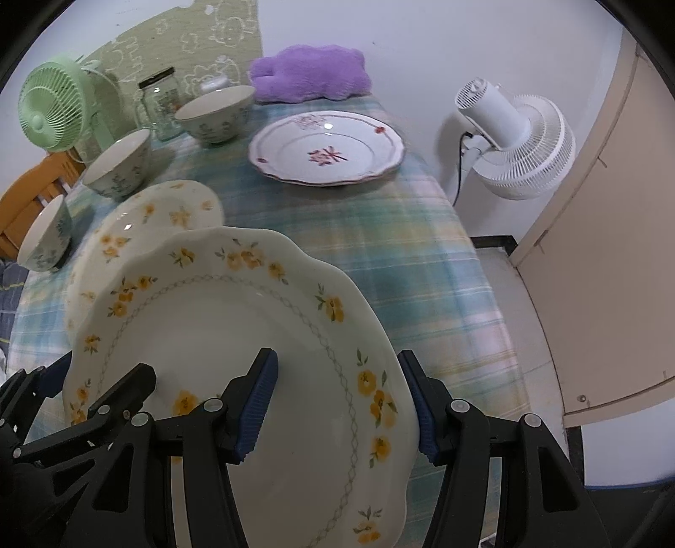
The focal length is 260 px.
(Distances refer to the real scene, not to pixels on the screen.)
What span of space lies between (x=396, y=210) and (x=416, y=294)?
93 mm

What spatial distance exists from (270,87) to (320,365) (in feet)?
1.583

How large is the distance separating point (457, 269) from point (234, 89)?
415mm

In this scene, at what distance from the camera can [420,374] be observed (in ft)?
0.303

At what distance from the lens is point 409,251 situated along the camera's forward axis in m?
0.221

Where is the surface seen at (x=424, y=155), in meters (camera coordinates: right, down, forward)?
(0.256, -0.382, 0.646)

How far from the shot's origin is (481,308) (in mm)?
193

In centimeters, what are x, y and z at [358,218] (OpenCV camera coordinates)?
(2.2, -6.6, 23.9)

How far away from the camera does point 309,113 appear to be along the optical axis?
0.975 ft

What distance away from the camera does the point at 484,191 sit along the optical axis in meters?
0.791

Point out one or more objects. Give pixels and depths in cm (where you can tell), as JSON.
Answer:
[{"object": "white fan", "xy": [520, 141], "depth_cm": 37.0}, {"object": "beige door", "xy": [590, 261]}]

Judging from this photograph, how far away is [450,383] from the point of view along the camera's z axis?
6.50 inches

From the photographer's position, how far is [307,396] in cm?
11.1

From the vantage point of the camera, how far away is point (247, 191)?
263 mm

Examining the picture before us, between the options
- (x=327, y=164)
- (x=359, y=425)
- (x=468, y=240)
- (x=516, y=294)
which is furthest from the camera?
(x=516, y=294)

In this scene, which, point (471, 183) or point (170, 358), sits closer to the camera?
point (170, 358)

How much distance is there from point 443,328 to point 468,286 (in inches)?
1.93

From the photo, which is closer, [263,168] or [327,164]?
[263,168]
